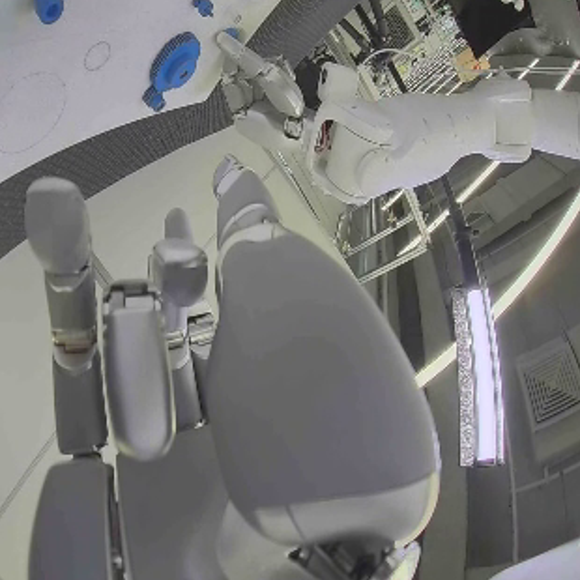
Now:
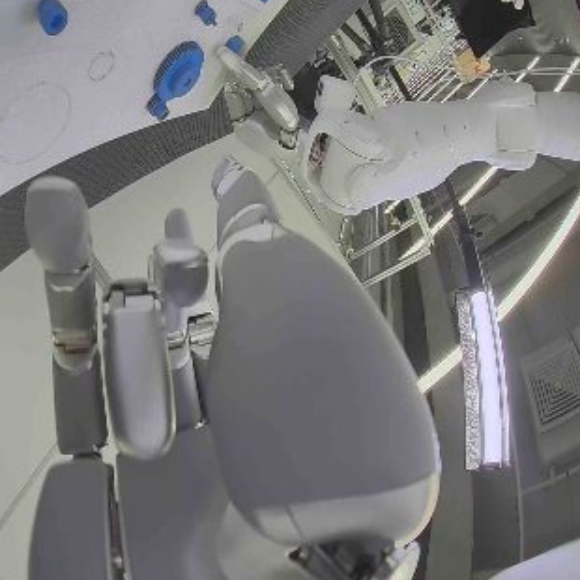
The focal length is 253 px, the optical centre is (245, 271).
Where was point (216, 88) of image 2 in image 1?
[213, 80]
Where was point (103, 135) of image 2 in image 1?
[99, 126]
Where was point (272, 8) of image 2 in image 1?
[270, 1]
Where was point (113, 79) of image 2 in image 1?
[109, 69]
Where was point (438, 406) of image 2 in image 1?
[435, 404]
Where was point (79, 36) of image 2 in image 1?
[75, 25]
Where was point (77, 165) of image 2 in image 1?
[73, 156]
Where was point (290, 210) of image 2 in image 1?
[290, 209]
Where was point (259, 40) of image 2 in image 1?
[257, 32]
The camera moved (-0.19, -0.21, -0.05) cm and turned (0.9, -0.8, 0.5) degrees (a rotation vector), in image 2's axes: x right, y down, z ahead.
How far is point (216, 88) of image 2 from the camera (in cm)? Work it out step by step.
Same point in image 1: (213, 80)
Lens distortion: too large to triangulate
Estimated depth ≈ 37.7 cm
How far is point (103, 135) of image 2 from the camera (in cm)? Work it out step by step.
Same point in image 1: (99, 126)
Lens distortion: too large to triangulate
Estimated depth ≈ 23.9 cm
